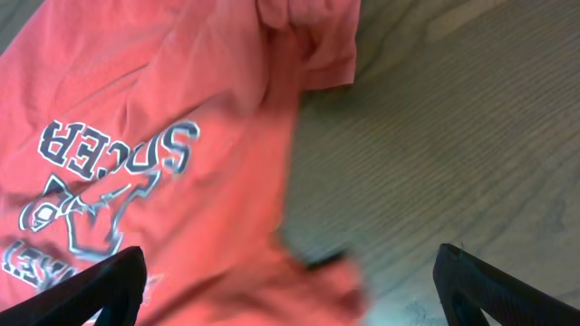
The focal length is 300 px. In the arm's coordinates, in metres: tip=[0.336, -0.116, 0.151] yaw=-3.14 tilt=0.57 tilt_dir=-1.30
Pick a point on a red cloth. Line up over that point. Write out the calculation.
Red cloth: pixel (151, 85)
Spot straight below the gripper: (319, 225)
Offset right in the picture ≈ -0.157 m
Offset up in the picture ≈ 0.127 m
Picture right, in the arm's axes = (cos(yaw), sin(yaw)) = (cos(-3.14), sin(-3.14)) = (-1.000, -0.002)
Picture up, in the arm's axes = (-sin(yaw), cos(yaw)) = (0.002, -1.000)
Move = offset right × picture right + offset up × picture up = -0.157 × (-1.000, -0.002) + 0.127 × (0.002, -1.000) = (0.157, -0.127) m
Target = tip + move = (0.336, -0.116) + (0.157, -0.127) = (0.493, -0.243) m
Length of the move = √(0.157² + (-0.127)²) = 0.202 m
Lined up before the move (within 0.02 m)? 0.202 ≥ 0.02, so no
